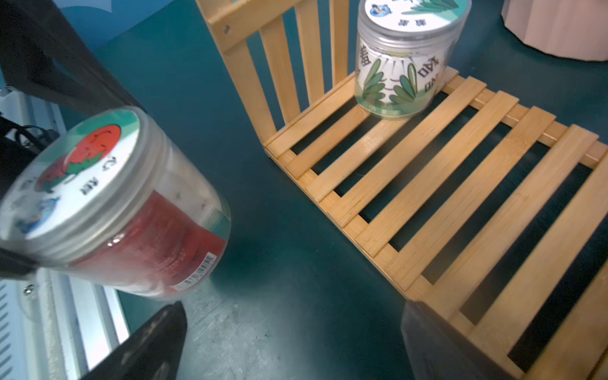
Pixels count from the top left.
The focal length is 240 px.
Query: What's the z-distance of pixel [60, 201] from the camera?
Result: About 0.103 m
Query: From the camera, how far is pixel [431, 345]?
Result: About 0.082 m
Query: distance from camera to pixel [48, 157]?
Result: About 0.124 m
